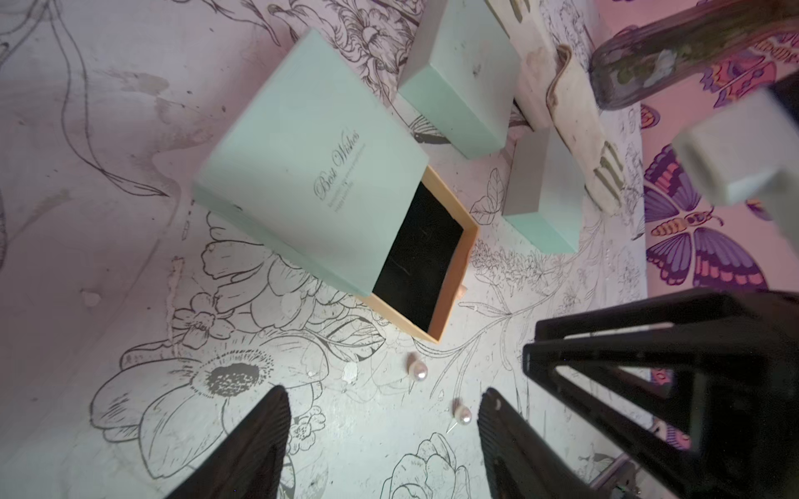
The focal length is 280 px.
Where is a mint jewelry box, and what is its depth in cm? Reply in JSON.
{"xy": [317, 175], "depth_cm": 13.3}
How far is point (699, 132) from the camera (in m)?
0.10
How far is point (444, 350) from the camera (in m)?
0.23
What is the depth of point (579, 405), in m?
0.13
